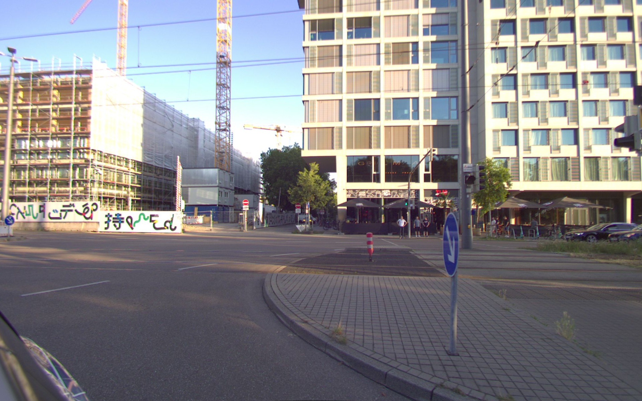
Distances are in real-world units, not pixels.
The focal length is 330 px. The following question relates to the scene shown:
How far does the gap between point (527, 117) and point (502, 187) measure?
12.1m

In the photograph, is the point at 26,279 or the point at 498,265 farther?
the point at 498,265

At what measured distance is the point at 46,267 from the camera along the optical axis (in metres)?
8.98

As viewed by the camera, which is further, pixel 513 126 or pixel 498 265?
pixel 513 126

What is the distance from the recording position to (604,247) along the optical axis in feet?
41.1

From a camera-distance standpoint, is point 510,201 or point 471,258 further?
point 510,201

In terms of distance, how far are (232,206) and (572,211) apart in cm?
4761

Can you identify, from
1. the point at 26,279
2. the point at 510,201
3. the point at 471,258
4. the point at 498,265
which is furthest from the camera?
the point at 510,201

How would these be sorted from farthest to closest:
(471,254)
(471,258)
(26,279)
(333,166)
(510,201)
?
1. (333,166)
2. (510,201)
3. (471,254)
4. (471,258)
5. (26,279)

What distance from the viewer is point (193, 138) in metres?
71.8

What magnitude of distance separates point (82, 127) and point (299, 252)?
5647 cm

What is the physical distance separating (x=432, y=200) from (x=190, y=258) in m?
30.4

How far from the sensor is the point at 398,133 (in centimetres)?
3708

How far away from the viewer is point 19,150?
1744 inches

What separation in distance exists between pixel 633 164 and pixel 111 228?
51634mm

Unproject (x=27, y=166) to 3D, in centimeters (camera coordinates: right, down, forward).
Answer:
(-3817, -427, 4413)

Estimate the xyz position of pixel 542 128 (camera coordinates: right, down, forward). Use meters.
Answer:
(22.89, -6.95, 33.66)

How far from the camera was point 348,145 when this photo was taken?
123ft

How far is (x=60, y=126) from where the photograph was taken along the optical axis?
175 ft

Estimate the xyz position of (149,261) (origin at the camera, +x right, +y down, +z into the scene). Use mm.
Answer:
(-5182, 1879, 10399)

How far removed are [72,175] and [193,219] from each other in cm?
1788

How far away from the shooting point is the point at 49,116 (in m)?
47.9

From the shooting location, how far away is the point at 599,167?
3323cm
